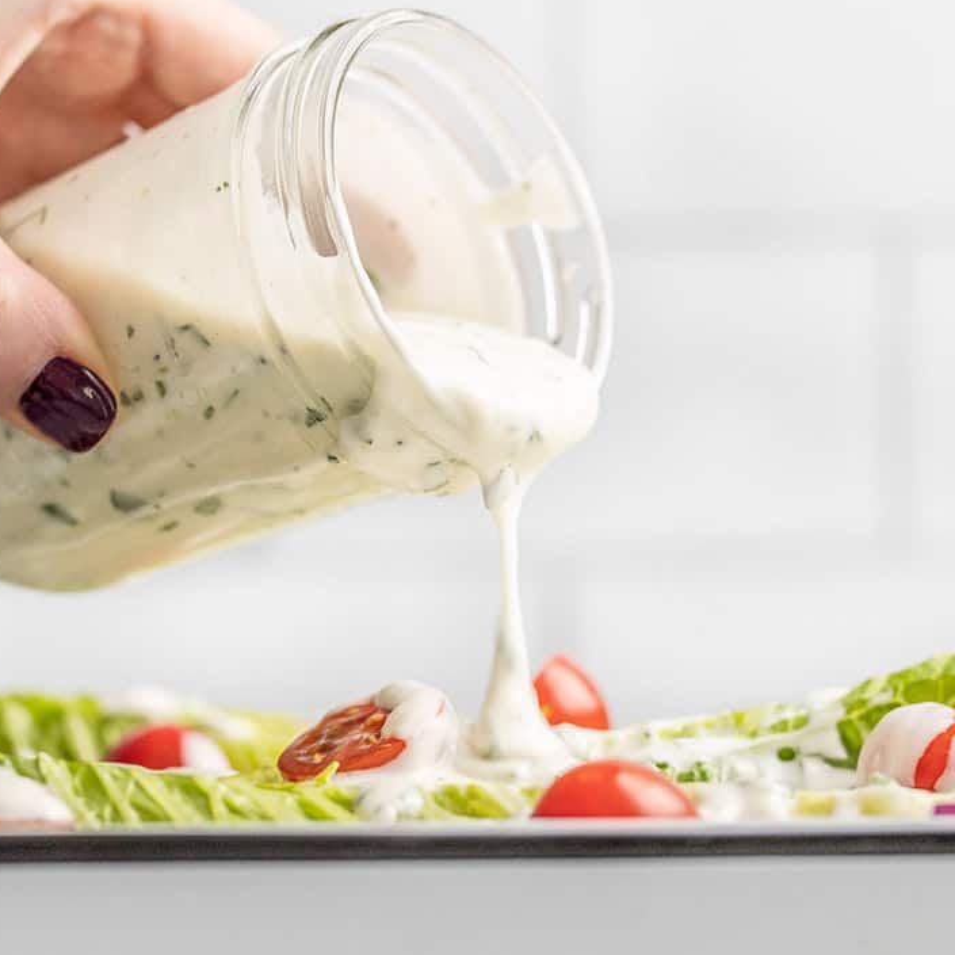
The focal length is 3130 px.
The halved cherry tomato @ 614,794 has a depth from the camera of 48.8 cm.
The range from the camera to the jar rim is 61.6 cm.
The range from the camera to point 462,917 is 44.0 cm.
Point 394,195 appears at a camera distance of 62.6 cm.
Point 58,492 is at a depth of 58.6 cm.
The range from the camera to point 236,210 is 54.8 cm.
